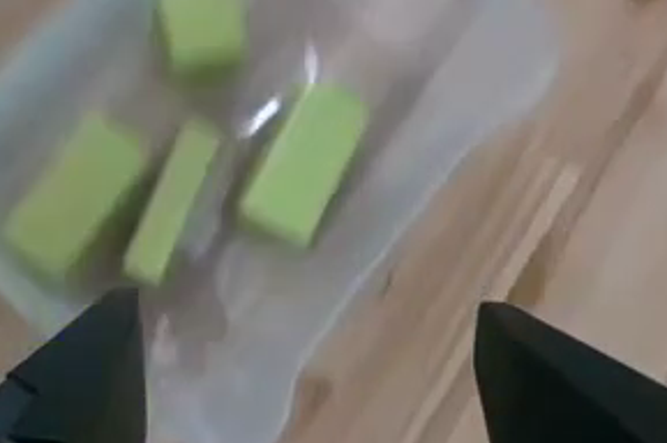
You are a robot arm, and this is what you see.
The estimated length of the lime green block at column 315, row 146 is 7 cm.
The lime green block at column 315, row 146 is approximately 3 cm in width.
